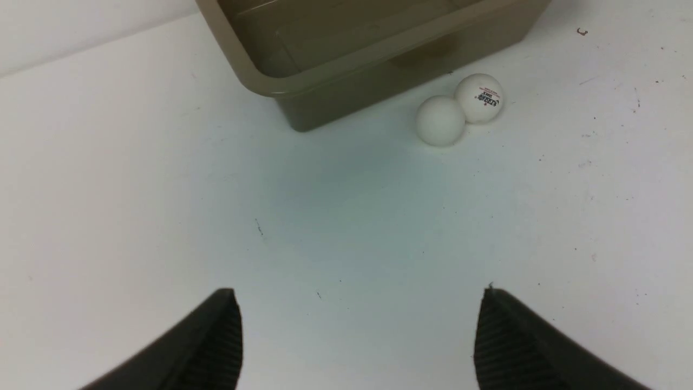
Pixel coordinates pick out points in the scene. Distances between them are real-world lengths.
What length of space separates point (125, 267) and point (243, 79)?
0.539 feet

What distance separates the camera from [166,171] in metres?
0.406

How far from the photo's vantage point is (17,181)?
1.328 feet

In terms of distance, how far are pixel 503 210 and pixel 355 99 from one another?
0.484 feet

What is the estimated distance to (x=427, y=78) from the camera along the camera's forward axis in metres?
0.434

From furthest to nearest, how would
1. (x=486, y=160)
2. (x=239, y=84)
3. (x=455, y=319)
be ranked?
(x=239, y=84) > (x=486, y=160) > (x=455, y=319)

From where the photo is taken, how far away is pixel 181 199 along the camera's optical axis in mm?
392

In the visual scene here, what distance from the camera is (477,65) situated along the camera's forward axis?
1.491 feet

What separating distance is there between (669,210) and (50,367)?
0.460 metres

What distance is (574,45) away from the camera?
466mm

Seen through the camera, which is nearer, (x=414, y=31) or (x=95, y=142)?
(x=414, y=31)

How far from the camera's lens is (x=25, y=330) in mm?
342

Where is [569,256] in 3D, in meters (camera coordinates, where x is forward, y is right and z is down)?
(0.359, 0.161, 0.040)

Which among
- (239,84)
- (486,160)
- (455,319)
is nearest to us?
(455,319)

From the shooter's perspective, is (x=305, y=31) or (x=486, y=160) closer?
(x=486, y=160)

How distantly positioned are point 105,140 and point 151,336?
186 millimetres

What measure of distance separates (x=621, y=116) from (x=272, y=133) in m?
0.301

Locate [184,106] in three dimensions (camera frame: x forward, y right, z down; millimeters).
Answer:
(442, -148, -85)

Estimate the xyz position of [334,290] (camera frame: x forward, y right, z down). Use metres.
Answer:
(0.351, -0.010, 0.064)

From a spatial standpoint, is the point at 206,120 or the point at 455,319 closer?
the point at 455,319

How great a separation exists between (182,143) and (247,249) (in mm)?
120

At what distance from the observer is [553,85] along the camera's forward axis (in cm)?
44.1

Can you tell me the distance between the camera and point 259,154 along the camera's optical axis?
412 mm
